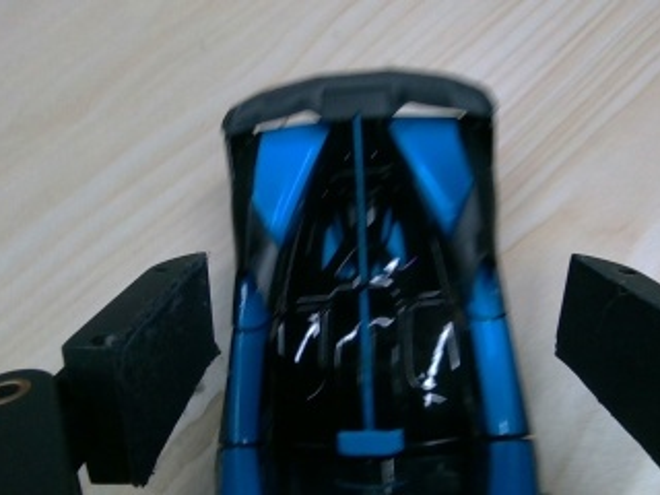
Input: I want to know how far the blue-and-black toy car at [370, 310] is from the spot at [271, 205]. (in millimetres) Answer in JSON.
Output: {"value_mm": 29}
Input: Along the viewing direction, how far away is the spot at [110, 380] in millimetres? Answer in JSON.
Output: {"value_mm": 61}
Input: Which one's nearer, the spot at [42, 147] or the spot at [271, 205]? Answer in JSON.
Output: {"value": "spot at [271, 205]"}
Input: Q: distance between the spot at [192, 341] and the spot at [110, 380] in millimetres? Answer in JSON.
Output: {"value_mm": 24}
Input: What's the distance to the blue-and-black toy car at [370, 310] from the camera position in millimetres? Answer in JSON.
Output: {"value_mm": 83}
